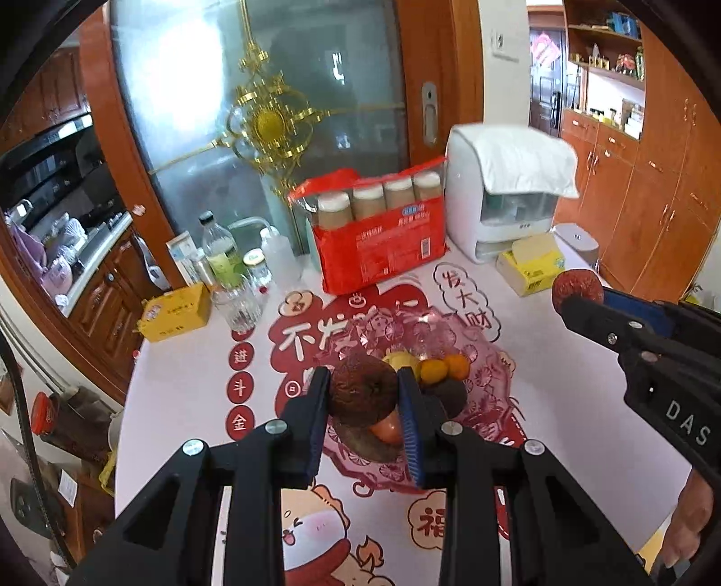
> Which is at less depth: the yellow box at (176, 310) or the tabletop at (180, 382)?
tabletop
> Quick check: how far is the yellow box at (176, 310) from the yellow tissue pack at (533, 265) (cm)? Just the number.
77.2
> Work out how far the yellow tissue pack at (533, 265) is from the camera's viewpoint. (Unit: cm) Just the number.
48.4
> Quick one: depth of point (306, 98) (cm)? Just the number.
44.5
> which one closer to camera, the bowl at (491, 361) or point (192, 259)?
bowl at (491, 361)
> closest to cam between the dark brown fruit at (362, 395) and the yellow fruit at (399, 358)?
dark brown fruit
